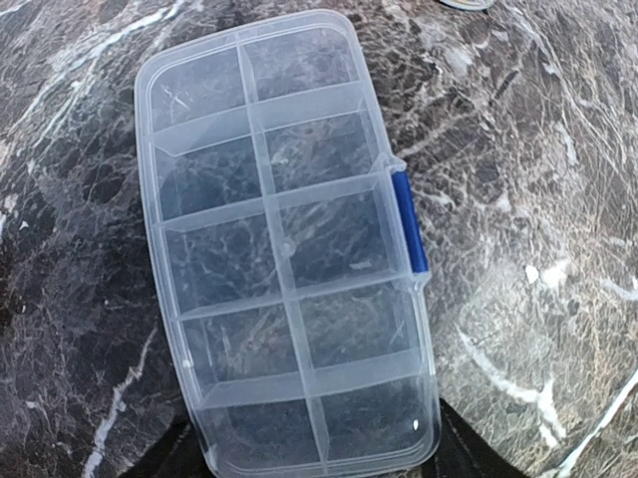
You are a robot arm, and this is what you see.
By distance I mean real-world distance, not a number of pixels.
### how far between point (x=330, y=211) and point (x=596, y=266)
0.098 m.

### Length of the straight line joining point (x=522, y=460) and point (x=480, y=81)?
0.137 m.

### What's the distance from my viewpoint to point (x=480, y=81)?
0.098 m.

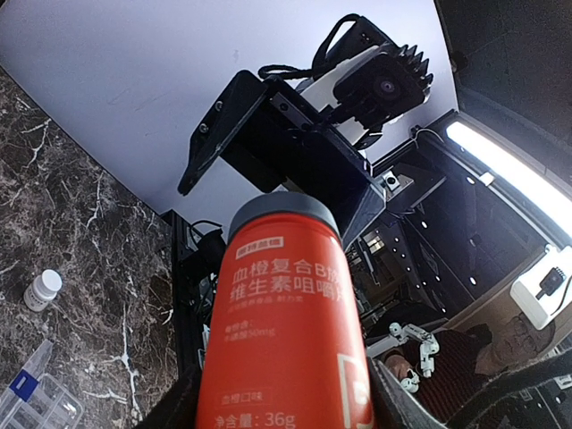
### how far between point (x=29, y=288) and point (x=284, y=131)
0.348 m.

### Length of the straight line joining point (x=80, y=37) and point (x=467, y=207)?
4.577 m.

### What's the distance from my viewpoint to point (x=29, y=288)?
0.279 m.

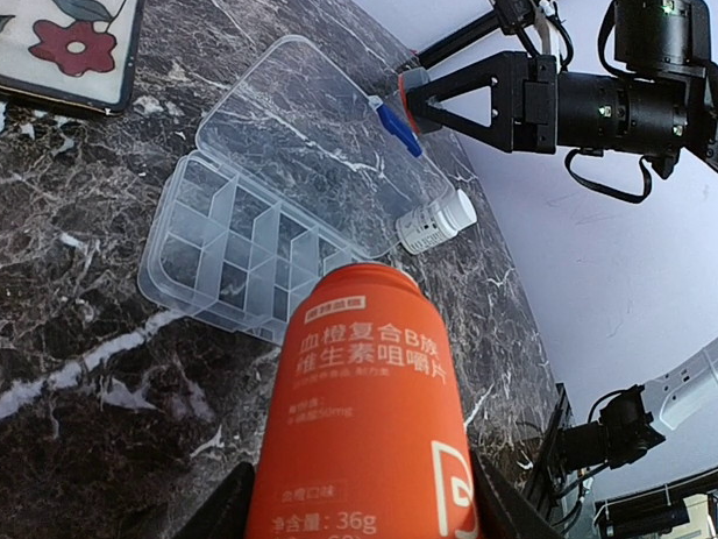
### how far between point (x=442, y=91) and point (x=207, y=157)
0.165 m.

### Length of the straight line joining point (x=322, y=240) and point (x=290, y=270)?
0.039 m.

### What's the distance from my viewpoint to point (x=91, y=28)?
0.126 m.

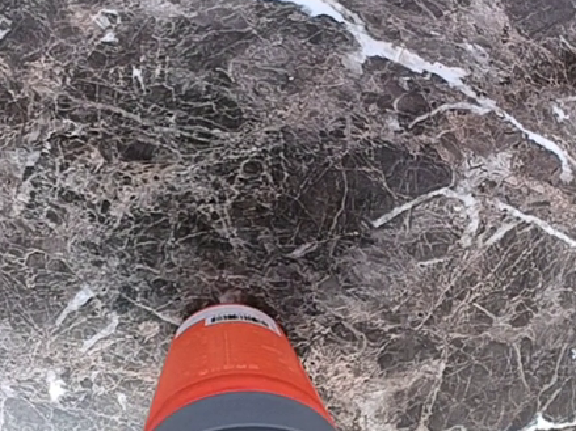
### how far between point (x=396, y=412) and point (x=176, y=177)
0.152 m.

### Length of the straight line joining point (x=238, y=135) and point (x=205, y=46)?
0.041 m.

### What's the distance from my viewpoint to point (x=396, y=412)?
0.202 m.

